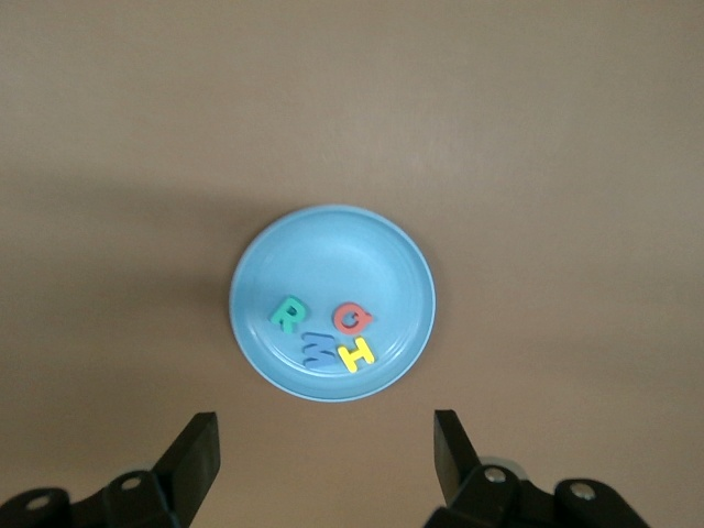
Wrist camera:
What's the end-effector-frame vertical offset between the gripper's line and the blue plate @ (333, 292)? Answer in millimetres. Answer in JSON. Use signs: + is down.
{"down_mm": -2}
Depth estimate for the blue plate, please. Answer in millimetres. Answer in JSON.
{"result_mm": 431}
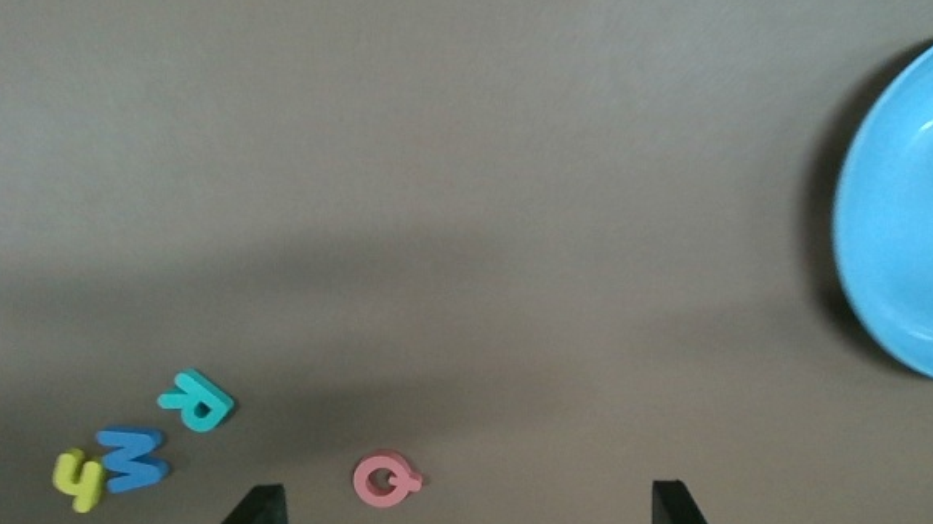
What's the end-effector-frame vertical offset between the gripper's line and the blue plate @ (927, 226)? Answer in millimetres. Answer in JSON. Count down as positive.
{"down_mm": -60}
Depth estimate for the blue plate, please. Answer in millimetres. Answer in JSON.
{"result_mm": 340}
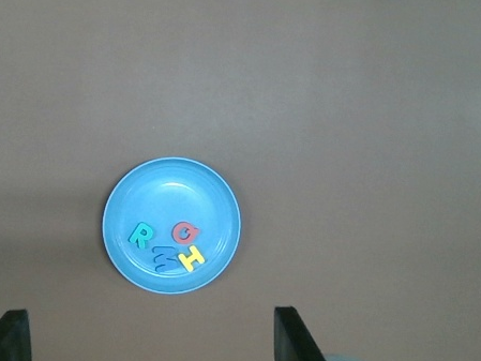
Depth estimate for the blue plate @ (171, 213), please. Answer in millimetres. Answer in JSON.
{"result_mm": 610}
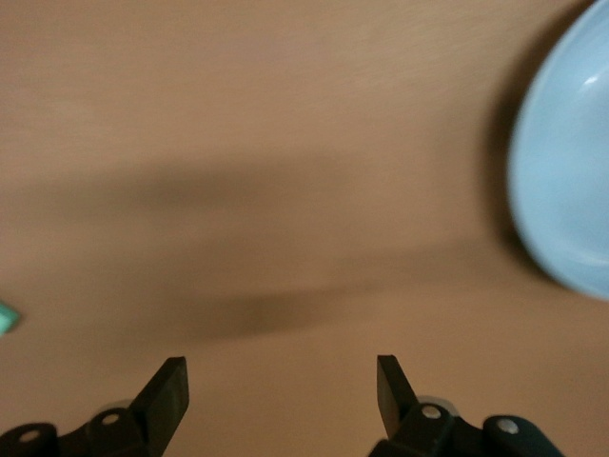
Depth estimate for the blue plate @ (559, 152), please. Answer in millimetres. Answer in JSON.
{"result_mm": 226}
